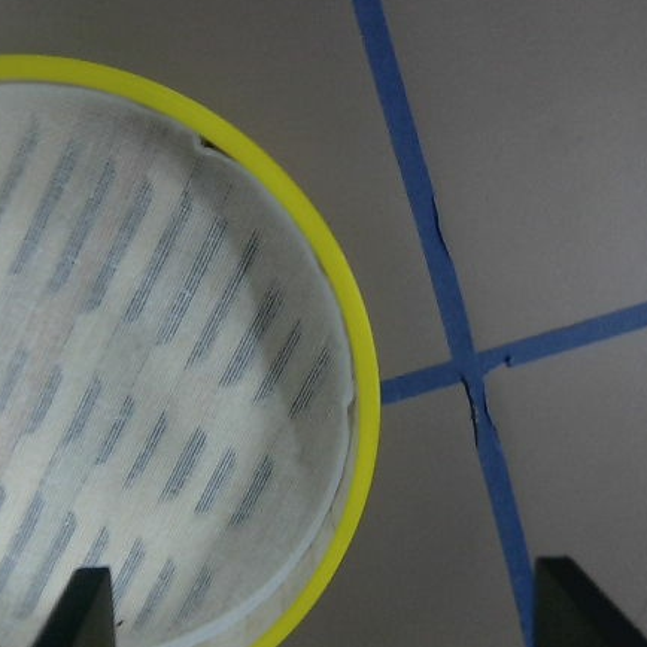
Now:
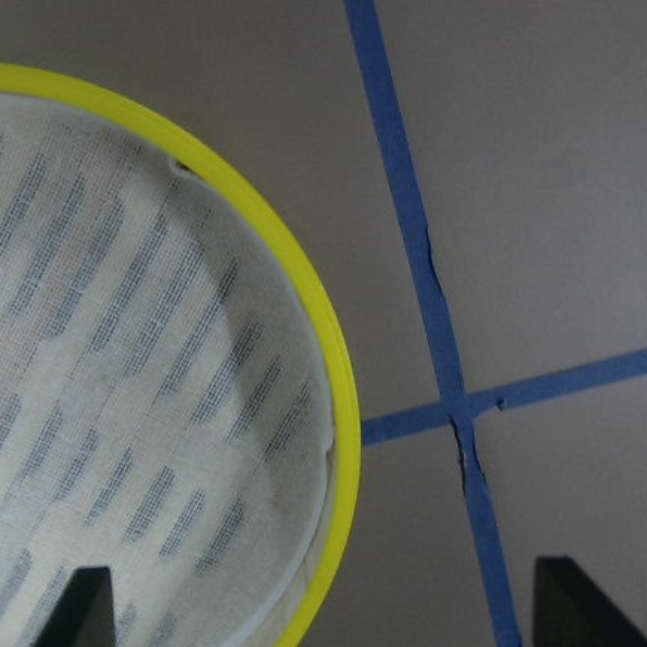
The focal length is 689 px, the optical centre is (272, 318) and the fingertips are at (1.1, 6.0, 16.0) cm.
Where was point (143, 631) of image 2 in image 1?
[182, 585]
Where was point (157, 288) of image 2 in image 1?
[185, 261]
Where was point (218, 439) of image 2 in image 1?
[246, 400]
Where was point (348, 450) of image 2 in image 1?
[368, 406]
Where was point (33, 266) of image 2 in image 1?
[70, 244]
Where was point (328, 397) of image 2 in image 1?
[348, 356]
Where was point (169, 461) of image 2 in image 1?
[201, 423]
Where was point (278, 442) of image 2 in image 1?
[301, 401]
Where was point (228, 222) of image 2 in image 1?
[250, 195]
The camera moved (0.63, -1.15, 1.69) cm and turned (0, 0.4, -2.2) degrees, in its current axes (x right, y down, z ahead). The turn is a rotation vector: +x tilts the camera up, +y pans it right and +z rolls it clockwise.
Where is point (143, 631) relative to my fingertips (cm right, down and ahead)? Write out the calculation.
Match in image 1: (182, 585)
Lens distortion: small
With the camera's turn undone = (182, 585) rotated by (0, -0.4, 2.2) degrees = (167, 582)
Disparity in y = 582 - 631 = -49 px
Pixels from centre = 582 - 318 = 264 px
Depth = (focal length * move down - pixels from centre * move ahead) / disparity = (689 * (-1.15) - 264 * 1.69) / (-49) = (-792.35 - 446.16) / (-49) = -1238.51 / (-49) = 25.3 cm
Right of the camera = (x - centre x) * depth / focal length = (143 - 272) * 25.3 / 689 = -4.7 cm
Down from the camera = (y - centre y) * depth / focal length = (631 - 318) * 25.3 / 689 = 11.5 cm
Offset = (right, down, depth) - fingertips = (-4.7, 11.5, 25.3) - (1.1, 6.0, 16.0) = (-5.8, 5.5, 9.3) cm
Between the fingers? no
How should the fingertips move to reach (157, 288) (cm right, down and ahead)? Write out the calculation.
Match in image 1: (185, 261)
Lens distortion: small
With the camera's turn undone = (185, 261) rotated by (0, -0.4, 2.2) degrees = (182, 258)
Disparity in y = 258 - 288 = -30 px
Pixels from centre = 258 - 318 = -60 px
Depth = (focal length * move down - pixels from centre * move ahead) / disparity = (689 * (-1.15) - (-60) * 1.69) / (-30) = (-792.35 - (-101.4)) / (-30) = -690.95 / (-30) = 23.0 cm
Right of the camera = (x - centre x) * depth / focal length = (157 - 272) * 23.0 / 689 = -3.8 cm
Down from the camera = (y - centre y) * depth / focal length = (288 - 318) * 23.0 / 689 = -1.0 cm
Offset = (right, down, depth) - fingertips = (-3.8, -1.0, 23.0) - (1.1, 6.0, 16.0) = (-4.9, -7.0, 7.0) cm
Between the fingers? no
